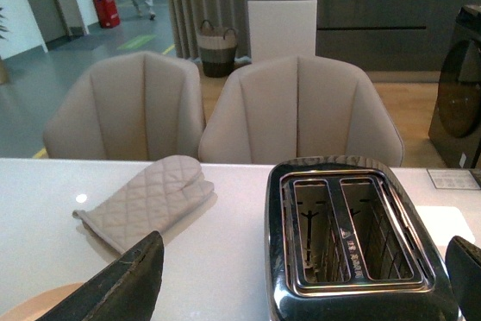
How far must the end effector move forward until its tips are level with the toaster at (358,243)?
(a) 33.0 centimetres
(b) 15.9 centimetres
(b) 15.9 centimetres
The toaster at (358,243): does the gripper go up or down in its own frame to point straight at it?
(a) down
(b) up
(a) down
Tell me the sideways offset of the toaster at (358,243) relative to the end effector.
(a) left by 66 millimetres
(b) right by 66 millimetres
(b) right by 66 millimetres
